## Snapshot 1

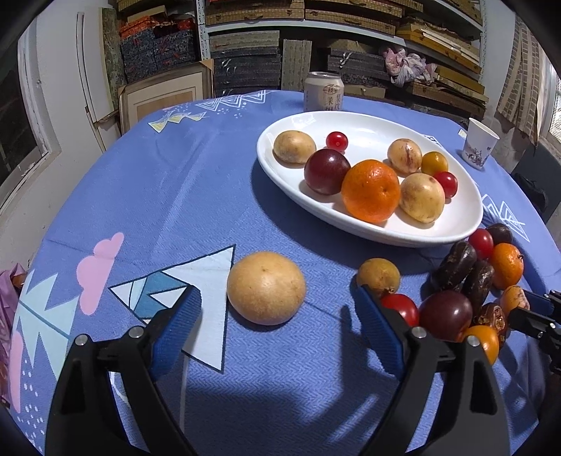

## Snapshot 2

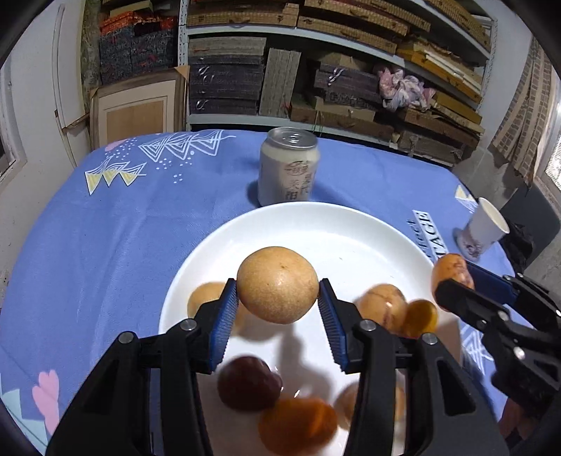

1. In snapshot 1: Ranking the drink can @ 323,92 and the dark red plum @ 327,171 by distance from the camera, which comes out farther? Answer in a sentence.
Of the drink can @ 323,92 and the dark red plum @ 327,171, the camera is farther from the drink can.
